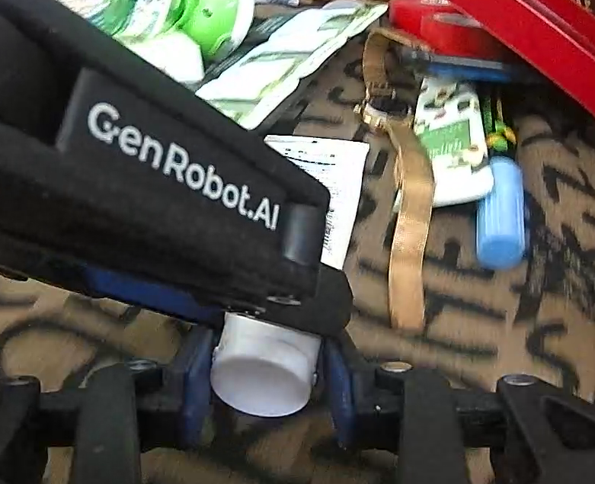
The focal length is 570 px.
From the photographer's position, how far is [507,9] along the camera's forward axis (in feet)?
0.660

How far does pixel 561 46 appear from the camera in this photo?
200 millimetres

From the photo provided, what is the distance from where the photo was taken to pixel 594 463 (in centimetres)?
6.3

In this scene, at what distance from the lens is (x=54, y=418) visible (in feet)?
0.275

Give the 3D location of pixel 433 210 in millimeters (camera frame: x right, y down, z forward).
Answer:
(50, -11, 207)

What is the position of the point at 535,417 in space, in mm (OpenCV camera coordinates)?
(36, 27, 79)

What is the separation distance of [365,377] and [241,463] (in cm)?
6.5

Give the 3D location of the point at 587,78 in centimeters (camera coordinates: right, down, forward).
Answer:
(11.7, -6.4, 20.2)

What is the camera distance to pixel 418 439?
7.6 cm

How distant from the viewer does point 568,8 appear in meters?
0.248

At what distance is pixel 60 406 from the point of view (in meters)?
0.085

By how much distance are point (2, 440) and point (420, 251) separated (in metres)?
0.153

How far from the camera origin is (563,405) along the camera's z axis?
0.268 ft

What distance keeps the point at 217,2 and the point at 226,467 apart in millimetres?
218

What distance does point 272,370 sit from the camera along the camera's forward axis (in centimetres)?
12.0
